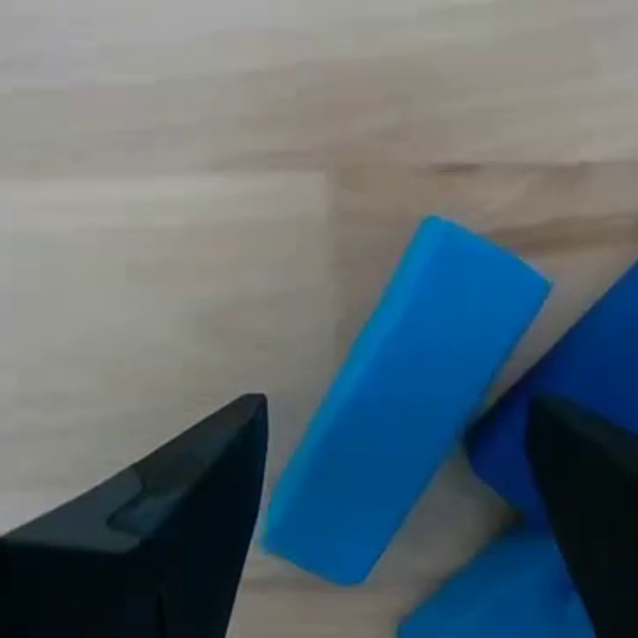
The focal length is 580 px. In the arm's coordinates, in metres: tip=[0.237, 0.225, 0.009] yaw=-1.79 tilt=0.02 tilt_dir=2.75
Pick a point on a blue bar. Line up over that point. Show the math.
Blue bar: pixel (397, 417)
Spot straight below the gripper: (410, 418)
Error right in the picture: about -0.002 m
Error up in the picture: about 0.002 m
Picture right, in the arm's axes = (cos(yaw), sin(yaw)) = (cos(-1.79), sin(-1.79)) = (-0.217, -0.976)
Picture up, in the arm's axes = (-sin(yaw), cos(yaw)) = (0.976, -0.217)
Move = error right * picture right + error up * picture up = -0.002 * (-0.217, -0.976) + 0.002 * (0.976, -0.217) = (0.002, 0.002) m
Goal = tip + move = (0.237, 0.225) + (0.002, 0.002) = (0.239, 0.227) m
Distance to move = sqrt(0.002^2 + 0.002^2) = 0.003 m
Lined up to begin with (within 0.02 m)? 0.003 < 0.02, so yes
